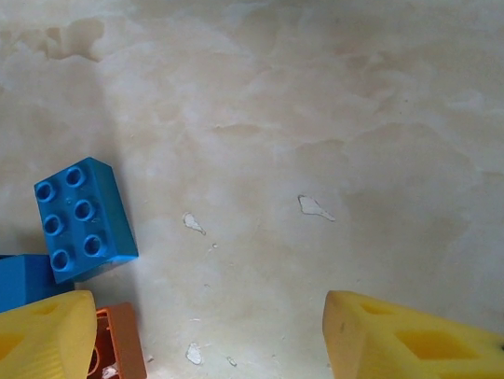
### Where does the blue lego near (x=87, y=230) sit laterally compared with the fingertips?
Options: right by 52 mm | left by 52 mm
left by 52 mm

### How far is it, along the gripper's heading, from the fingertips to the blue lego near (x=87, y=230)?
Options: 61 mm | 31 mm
61 mm

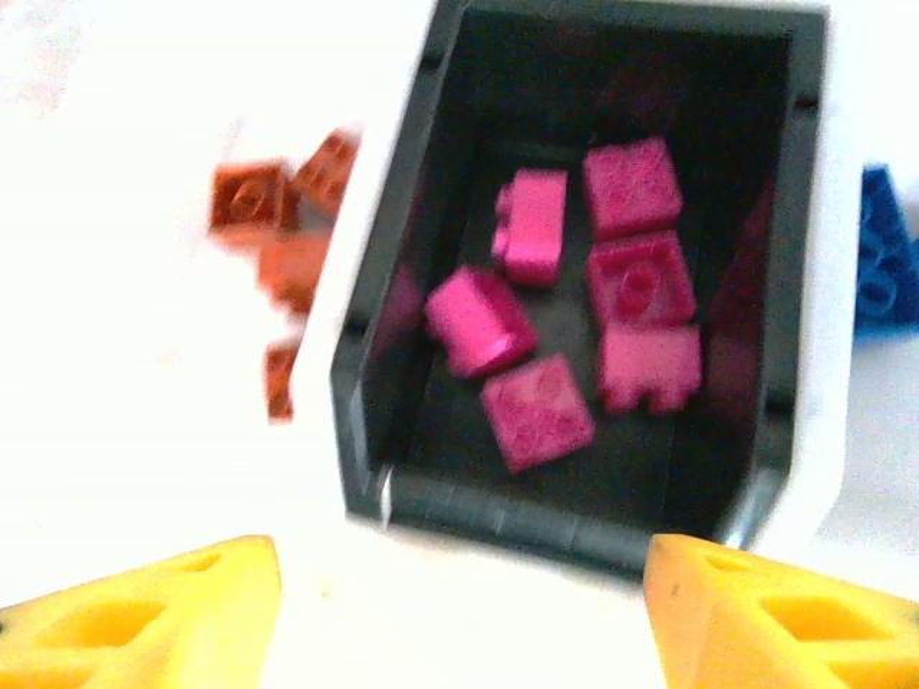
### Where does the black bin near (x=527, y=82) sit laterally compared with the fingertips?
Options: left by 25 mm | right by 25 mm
right by 25 mm

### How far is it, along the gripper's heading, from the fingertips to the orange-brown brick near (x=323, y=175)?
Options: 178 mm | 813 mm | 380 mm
178 mm

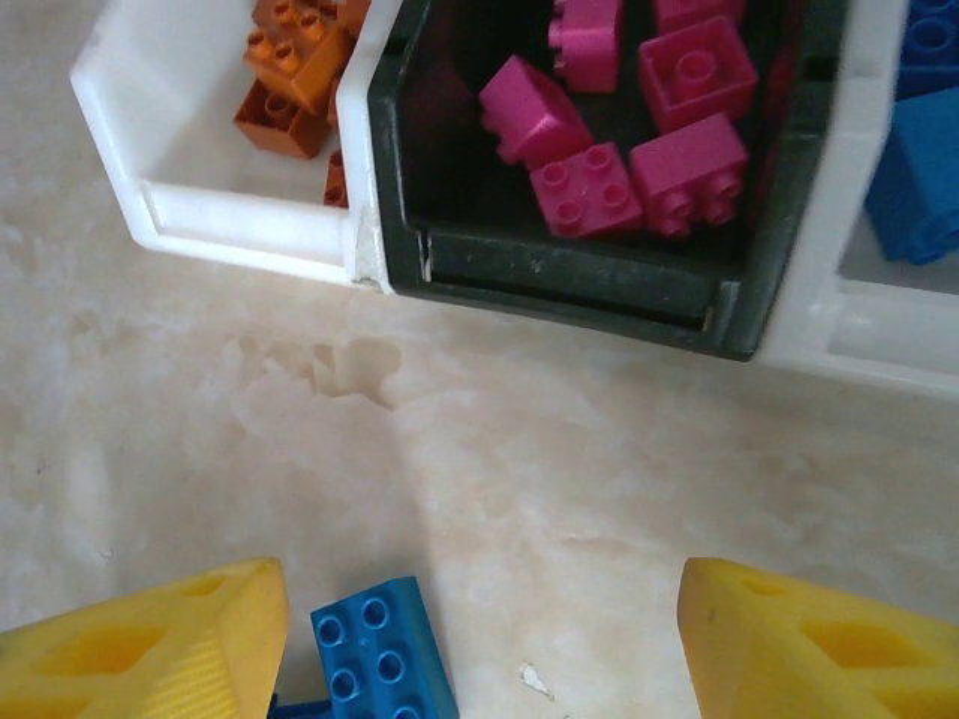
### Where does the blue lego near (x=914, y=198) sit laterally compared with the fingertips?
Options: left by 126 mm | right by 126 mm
right by 126 mm

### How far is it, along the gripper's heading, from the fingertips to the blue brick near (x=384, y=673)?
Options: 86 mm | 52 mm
52 mm

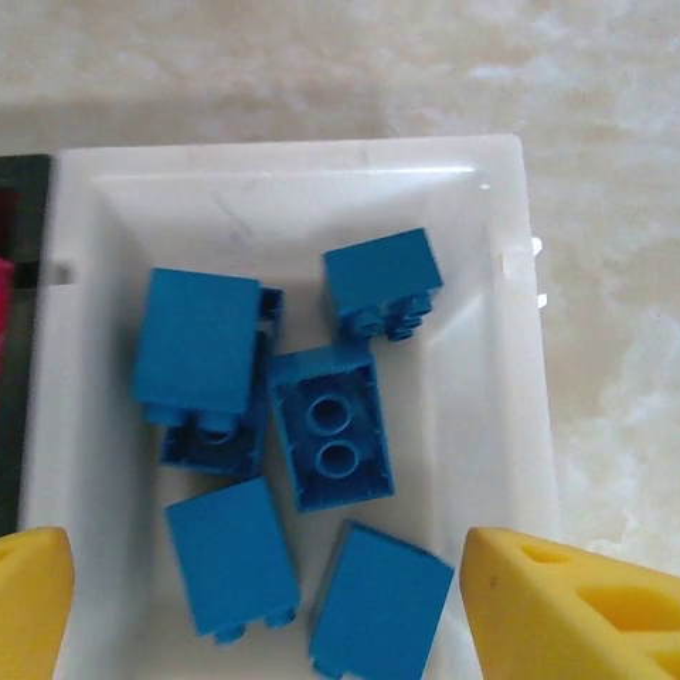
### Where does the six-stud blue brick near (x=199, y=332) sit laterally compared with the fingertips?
left by 18 mm

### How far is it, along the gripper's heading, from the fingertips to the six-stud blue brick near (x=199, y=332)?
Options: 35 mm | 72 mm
72 mm

